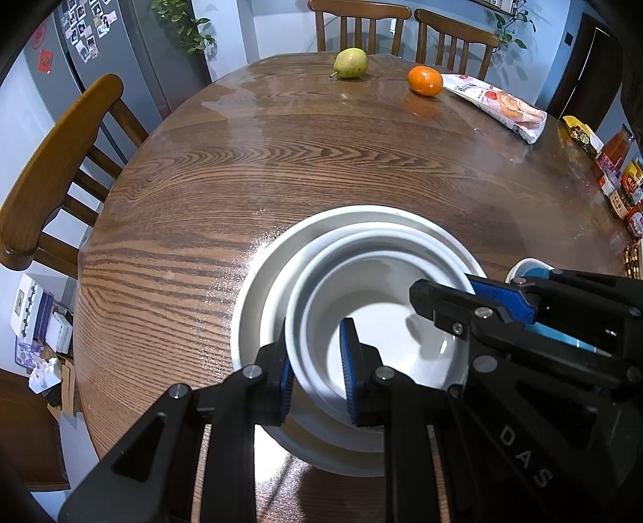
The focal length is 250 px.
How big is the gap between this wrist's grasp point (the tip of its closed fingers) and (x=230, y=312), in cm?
7.8

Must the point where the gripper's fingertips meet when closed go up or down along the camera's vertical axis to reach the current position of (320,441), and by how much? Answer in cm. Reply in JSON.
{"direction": "down", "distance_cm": 4.4}

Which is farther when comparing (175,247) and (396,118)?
(396,118)

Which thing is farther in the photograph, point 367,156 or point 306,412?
point 367,156

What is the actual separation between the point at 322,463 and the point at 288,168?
0.779 ft

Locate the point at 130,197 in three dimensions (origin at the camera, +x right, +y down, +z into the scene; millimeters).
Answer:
(-237, -81, 228)

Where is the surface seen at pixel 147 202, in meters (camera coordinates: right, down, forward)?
(-0.198, -0.068, 0.221)

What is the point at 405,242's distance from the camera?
10.4 cm

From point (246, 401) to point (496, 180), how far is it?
0.320 metres

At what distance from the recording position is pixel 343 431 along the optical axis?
0.090m

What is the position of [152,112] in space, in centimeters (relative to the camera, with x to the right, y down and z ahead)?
(-71.9, -63.6, 71.0)

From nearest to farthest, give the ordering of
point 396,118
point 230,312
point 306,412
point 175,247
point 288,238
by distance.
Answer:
point 306,412, point 288,238, point 230,312, point 175,247, point 396,118

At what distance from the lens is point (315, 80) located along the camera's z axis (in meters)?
0.333

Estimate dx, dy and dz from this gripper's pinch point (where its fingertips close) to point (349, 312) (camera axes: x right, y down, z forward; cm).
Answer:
(1.5, -0.8, 0.4)

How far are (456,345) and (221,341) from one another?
149 mm

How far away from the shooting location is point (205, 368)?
0.151 metres

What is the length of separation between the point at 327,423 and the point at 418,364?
0.192 ft

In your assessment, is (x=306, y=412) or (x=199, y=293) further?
(x=199, y=293)

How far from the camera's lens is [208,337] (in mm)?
161

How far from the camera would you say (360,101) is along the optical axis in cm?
29.5

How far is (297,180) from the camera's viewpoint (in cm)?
22.4

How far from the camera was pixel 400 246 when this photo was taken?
0.106 meters

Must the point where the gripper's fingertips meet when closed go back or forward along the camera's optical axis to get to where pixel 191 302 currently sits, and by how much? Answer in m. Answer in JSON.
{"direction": "forward", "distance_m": 0.042}

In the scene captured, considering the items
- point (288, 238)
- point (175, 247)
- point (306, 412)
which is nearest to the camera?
point (306, 412)

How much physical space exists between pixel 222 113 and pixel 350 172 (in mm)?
228

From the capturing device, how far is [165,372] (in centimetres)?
14.7

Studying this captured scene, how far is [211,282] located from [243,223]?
5.8 centimetres
